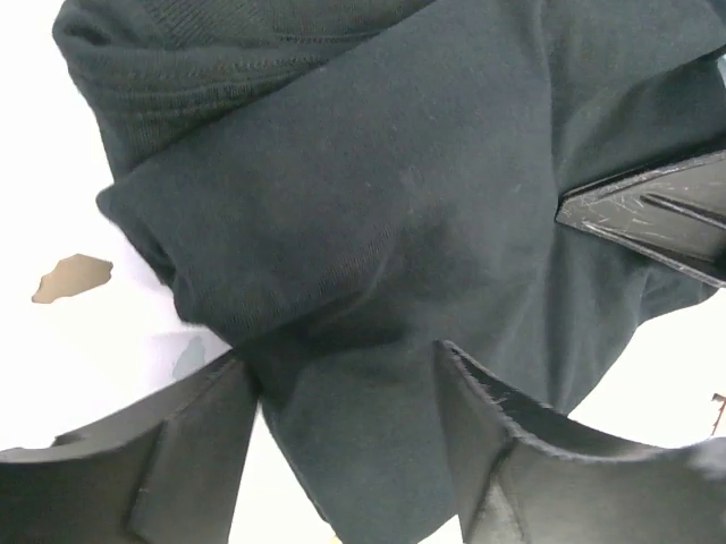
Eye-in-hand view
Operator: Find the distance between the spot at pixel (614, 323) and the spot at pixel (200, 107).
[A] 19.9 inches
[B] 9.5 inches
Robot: B
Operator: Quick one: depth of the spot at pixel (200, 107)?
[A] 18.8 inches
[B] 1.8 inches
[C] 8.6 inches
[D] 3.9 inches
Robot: D
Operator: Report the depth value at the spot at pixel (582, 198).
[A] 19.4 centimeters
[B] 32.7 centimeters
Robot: A
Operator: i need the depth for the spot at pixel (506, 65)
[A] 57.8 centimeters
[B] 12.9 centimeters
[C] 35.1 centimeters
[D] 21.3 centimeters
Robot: B
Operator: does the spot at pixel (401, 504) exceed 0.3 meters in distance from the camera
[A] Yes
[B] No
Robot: B
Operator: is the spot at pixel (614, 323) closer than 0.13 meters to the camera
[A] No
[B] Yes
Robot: A
